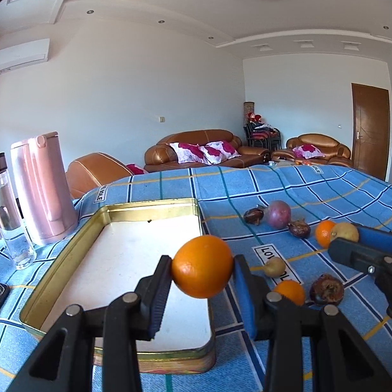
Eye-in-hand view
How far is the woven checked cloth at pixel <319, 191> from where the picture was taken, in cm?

45.1 centimetres

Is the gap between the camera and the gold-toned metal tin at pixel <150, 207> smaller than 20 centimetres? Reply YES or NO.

NO

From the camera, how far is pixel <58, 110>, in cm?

174.1 centimetres

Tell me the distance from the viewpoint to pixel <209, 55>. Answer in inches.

127.1 inches

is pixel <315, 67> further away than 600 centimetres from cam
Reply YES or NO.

NO

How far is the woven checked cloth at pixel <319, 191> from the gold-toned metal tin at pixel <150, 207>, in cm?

43.0 centimetres

